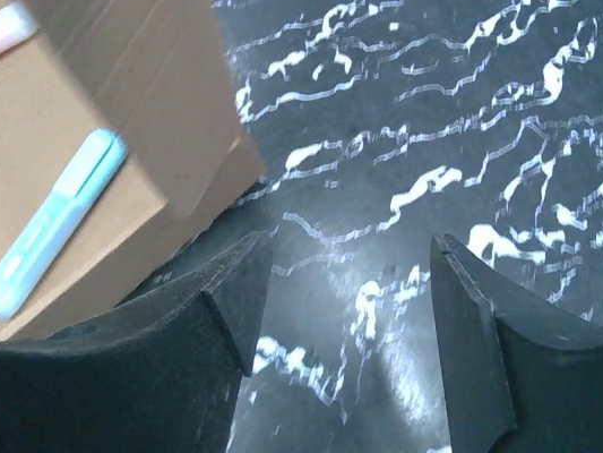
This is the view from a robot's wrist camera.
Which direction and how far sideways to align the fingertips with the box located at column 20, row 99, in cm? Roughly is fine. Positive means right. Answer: -22
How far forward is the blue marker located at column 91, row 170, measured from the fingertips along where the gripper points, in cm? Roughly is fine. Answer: 11
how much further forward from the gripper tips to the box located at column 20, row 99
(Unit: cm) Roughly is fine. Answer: 16
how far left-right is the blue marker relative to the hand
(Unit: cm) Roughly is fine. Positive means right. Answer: -16
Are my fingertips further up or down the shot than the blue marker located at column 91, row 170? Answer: down
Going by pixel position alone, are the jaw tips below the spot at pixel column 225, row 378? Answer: no
